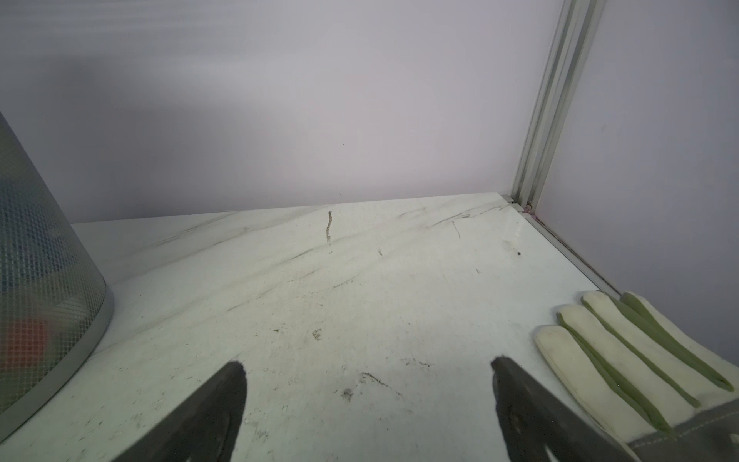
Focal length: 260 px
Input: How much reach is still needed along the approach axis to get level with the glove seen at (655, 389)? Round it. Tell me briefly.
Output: Close to 5 cm.
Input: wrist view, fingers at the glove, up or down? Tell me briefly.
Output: Direction: down.
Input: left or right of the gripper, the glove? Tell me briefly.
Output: My answer: right.
